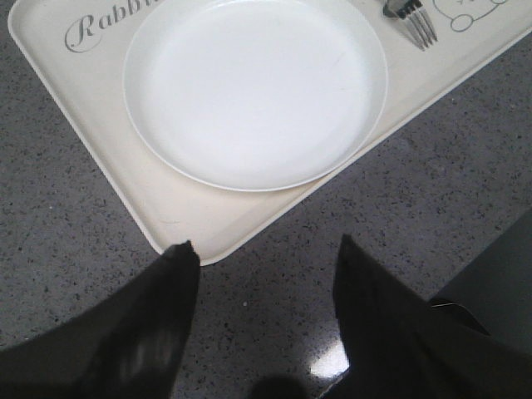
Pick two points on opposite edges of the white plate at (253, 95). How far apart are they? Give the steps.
True size ≈ 18.3 cm
Opposite edges: (125, 95), (385, 95)
Size in pixels = 385 − 125 = 260 px
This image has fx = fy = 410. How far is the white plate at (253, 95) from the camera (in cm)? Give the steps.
Depth = focal length × true size / size in pixels = 410 × 18.3 / 260 = 28.9 cm
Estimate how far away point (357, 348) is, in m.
0.102
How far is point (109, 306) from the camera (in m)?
0.082
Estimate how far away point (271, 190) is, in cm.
26.1
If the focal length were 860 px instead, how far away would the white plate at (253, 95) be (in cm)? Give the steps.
Depth = focal length × true size / size in pixels = 860 × 18.3 / 260 = 60.5 cm
